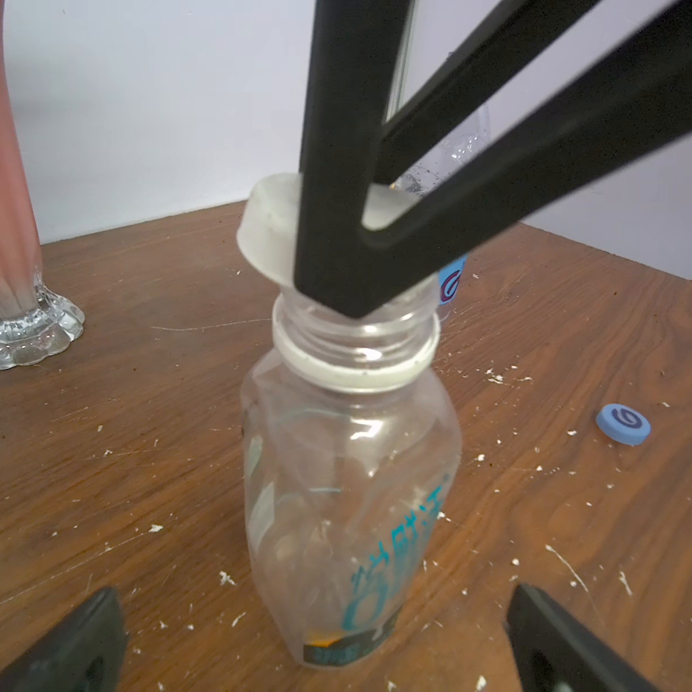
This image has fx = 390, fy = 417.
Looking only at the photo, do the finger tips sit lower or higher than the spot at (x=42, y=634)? higher
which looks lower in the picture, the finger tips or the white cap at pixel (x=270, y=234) the finger tips
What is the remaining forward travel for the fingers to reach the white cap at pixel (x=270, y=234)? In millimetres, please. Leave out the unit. 17
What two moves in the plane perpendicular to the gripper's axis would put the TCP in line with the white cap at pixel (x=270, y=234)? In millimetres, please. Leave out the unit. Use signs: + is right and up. -8, 77
